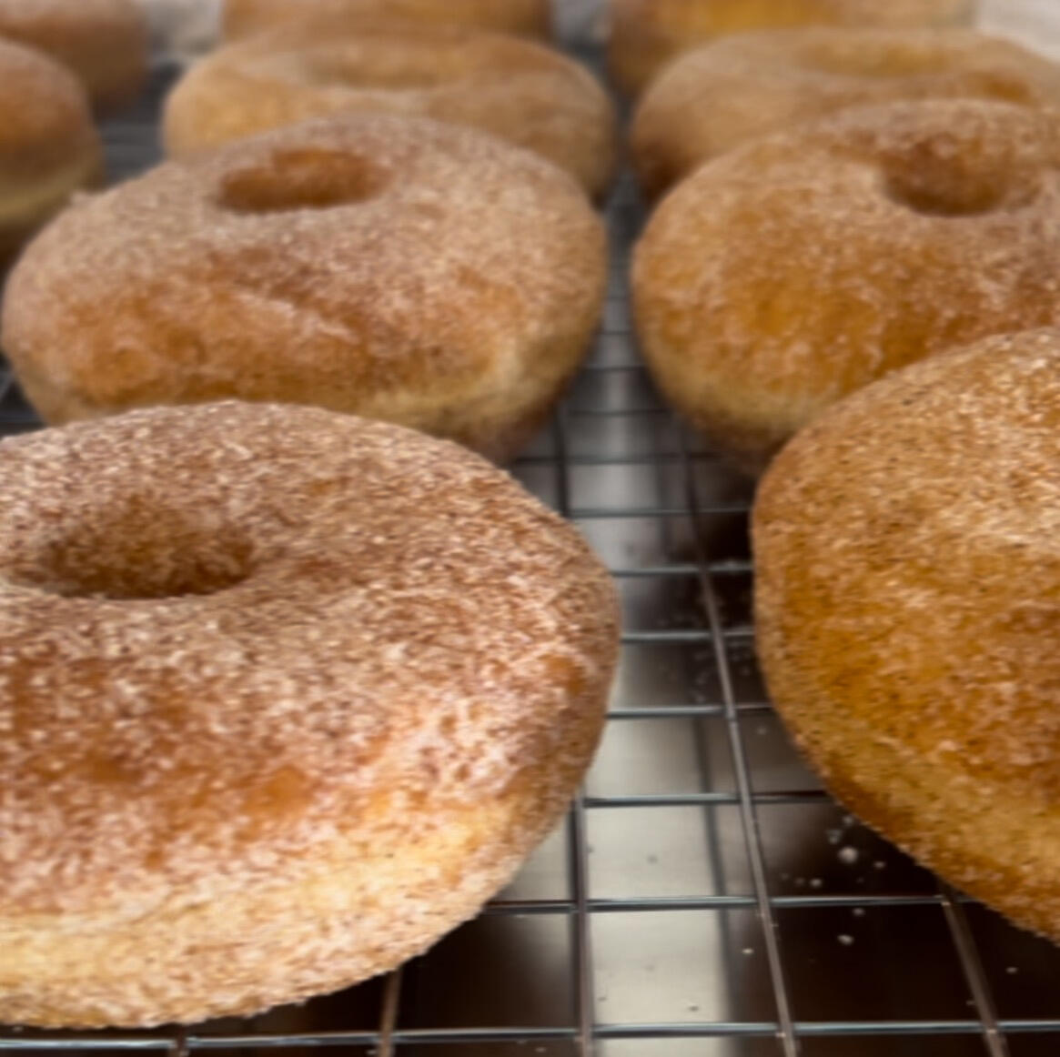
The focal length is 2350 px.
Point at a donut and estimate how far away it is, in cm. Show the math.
Position in the image: (399, 87)
Edge pixels: (180, 81), (610, 103)
Span in the image = √((610 − 180)² + (103 − 81)²) = 431 px
Real span ≈ 8.1 cm
Depth = focal length × real span ÷ span in the image = 2350 × 8.1 ÷ 431 = 44.2 cm
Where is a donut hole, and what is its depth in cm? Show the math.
Position in the image: (136, 564)
Edge pixels: (5, 570), (251, 558)
Span in the image = √((251 − 5)² + (570 − 558)²) = 246 px
Real span ≈ 3.2 cm
Depth = focal length × real span ÷ span in the image = 2350 × 3.2 ÷ 246 = 30.6 cm
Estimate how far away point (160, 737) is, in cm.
26.7
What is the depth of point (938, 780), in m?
0.28
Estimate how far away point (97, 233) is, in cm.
36.6
